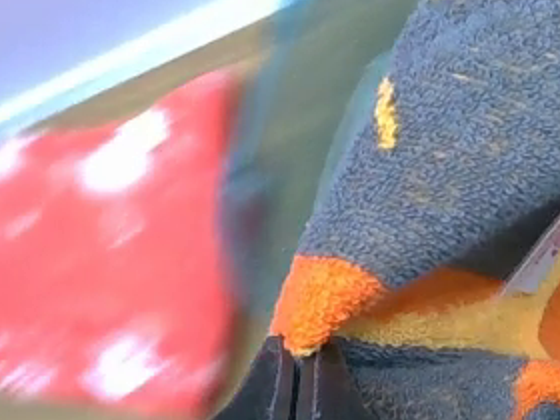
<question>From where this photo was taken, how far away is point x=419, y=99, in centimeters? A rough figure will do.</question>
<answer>13 cm or so.</answer>
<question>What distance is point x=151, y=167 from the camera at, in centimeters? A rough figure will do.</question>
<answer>Its depth is about 61 cm.</answer>
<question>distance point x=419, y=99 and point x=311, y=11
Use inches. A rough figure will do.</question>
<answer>I'd say 16 in.</answer>
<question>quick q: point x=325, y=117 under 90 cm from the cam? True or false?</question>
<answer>true</answer>
